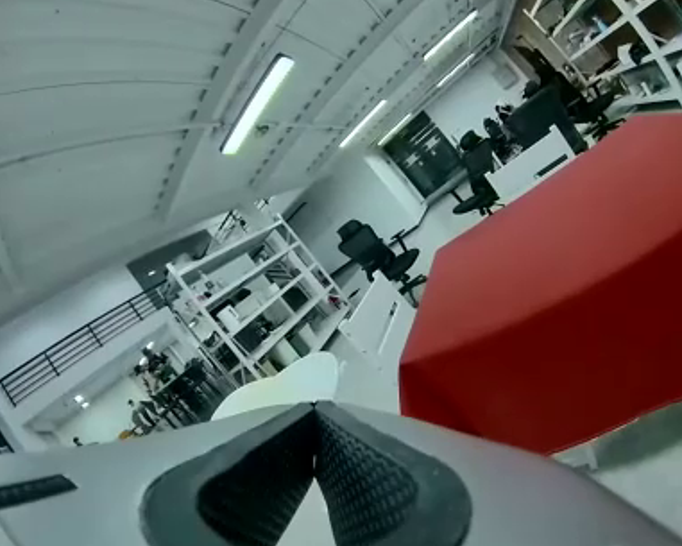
deeper of the spot at pixel (93, 233) and the spot at pixel (253, 203)	spot at pixel (253, 203)
the spot at pixel (86, 106) camera distance (feet)	3.9
far object the spot at pixel (269, 217) vs the spot at pixel (240, 249)	spot at pixel (269, 217)
distance camera to the spot at pixel (451, 138) (feet)	15.6
distance from the spot at pixel (353, 95) to the spot at pixel (269, 217) (feet)	8.0
depth to the spot at pixel (353, 95) (feet)	13.0
